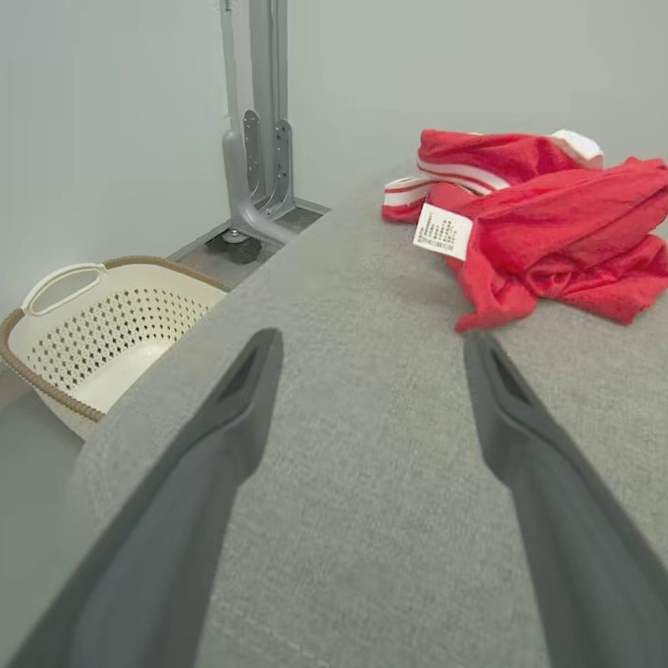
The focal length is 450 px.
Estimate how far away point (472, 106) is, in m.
0.749
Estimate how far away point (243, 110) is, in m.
0.828
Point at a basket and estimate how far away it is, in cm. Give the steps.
Pixel: (108, 325)
Edge pixels: (34, 388), (161, 258)
Apparent size = sqrt((161 - 34)**2 + (388 - 258)**2) = 182 px
Real size ~ 24.9 cm
Distance = focal length * real size / apparent size = 450 * 24.9 / 182 = 61.6 cm
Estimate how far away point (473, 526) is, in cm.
18.8
